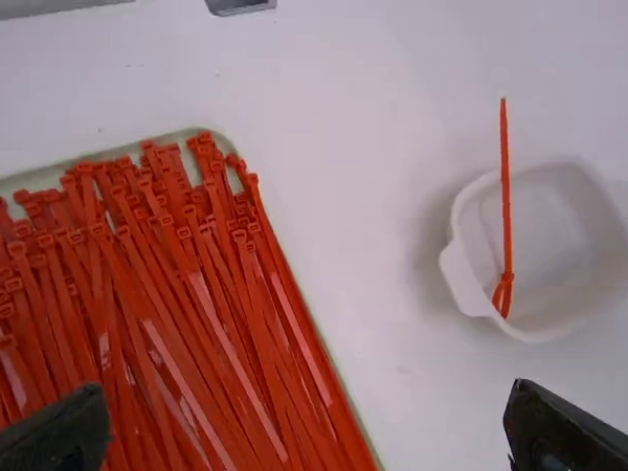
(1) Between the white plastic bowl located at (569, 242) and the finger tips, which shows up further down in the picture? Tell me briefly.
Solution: In the picture, the finger tips appear further down.
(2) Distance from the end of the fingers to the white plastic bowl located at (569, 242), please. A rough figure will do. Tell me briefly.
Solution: About 41 cm.
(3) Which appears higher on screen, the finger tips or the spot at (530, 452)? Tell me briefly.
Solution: In the 2D image, the finger tips appear higher than the spot at (530, 452).
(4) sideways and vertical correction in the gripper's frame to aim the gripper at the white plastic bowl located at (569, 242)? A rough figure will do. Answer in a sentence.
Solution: The gripper should go 26 cm to the right and 9 cm down.
